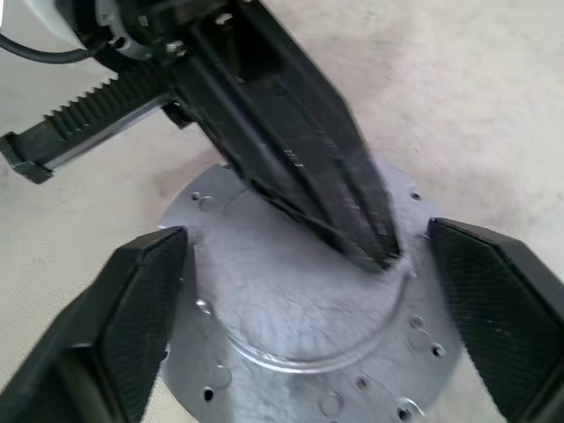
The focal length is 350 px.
(1) Is the spot at pixel [172, 206] nearer to the point the photo was taken from than the lid seen at [300, 326]?
a) Yes b) No
Solution: b
(2) Is the spot at pixel [256, 314] nearer to the point the photo was taken from than the spot at pixel [532, 300]?
a) Yes b) No
Solution: b
(3) Is the spot at pixel [144, 99] nearer to the point the photo was taken from than the spot at pixel [373, 372]?
a) Yes b) No
Solution: b
(4) depth from camera for the spot at pixel [479, 374]
a) 13.9 inches b) 6.5 inches c) 29.6 inches d) 3.0 inches
Solution: d
(5) Looking at this photo, what's the depth of the spot at pixel [274, 179]?
a) 2.1 inches b) 3.5 inches
Solution: b
